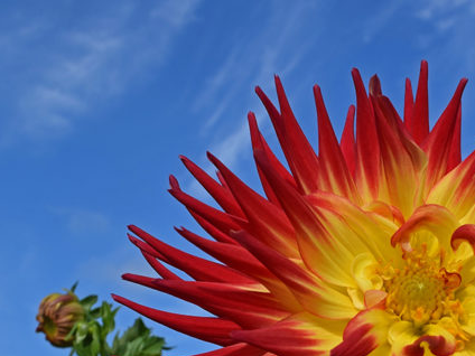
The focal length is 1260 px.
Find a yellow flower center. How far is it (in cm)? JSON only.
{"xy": [421, 289], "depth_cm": 31.4}
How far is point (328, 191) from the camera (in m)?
0.32
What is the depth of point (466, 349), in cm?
30.6
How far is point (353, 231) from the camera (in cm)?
31.3
